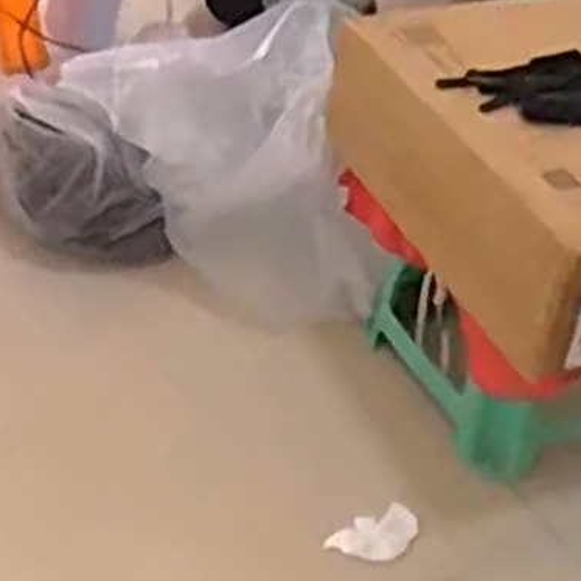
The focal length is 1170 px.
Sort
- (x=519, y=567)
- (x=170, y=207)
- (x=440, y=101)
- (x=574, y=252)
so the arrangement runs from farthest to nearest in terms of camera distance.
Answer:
(x=170, y=207) > (x=519, y=567) > (x=440, y=101) > (x=574, y=252)

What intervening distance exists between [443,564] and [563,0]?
0.571m

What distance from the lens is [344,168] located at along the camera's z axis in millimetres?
1250

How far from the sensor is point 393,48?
43.00 inches

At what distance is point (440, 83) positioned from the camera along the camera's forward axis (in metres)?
1.034

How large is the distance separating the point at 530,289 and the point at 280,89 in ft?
1.319

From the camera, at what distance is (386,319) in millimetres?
1302

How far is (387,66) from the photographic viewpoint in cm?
107.0

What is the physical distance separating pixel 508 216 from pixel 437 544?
1.122 ft

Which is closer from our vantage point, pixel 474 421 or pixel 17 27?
pixel 474 421

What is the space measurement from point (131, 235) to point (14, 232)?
0.450ft

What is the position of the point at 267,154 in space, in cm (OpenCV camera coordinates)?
(-2.2, -13.5, 116.1)

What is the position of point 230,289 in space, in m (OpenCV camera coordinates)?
(-0.072, -0.002, 1.404)

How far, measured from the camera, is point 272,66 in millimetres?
1214

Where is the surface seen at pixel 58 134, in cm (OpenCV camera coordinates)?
(-25.6, -17.1, 126.8)

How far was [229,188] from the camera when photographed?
1.196m

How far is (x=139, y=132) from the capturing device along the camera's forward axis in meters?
1.249

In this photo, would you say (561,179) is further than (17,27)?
No

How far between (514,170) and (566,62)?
20.8 cm

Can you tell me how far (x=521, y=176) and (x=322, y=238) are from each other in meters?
0.389

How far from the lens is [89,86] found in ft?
4.153

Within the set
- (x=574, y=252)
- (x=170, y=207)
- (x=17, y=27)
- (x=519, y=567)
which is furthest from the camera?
(x=17, y=27)
